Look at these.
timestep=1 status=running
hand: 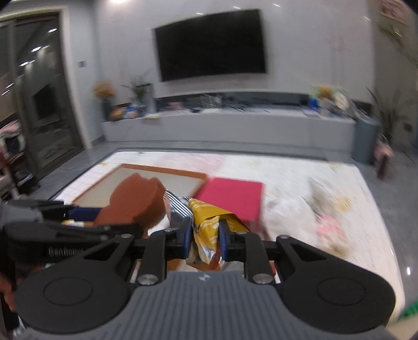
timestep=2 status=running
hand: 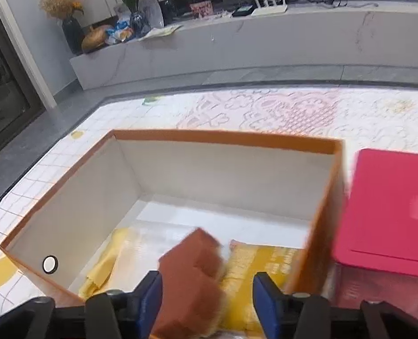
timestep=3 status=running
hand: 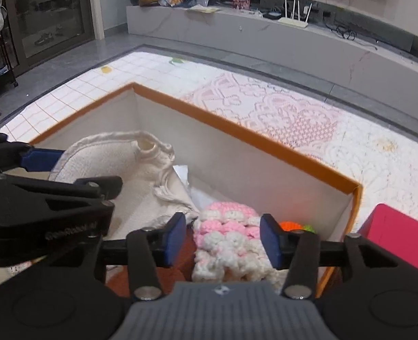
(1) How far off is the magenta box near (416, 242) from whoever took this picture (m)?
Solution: approx. 0.13 meters
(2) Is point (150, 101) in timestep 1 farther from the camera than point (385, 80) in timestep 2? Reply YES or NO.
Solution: YES
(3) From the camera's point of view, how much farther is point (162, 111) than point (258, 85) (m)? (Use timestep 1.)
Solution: approx. 0.49 meters
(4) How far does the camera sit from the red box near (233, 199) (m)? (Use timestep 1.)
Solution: approx. 0.35 meters
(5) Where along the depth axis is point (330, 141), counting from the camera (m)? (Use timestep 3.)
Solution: approx. 0.39 meters
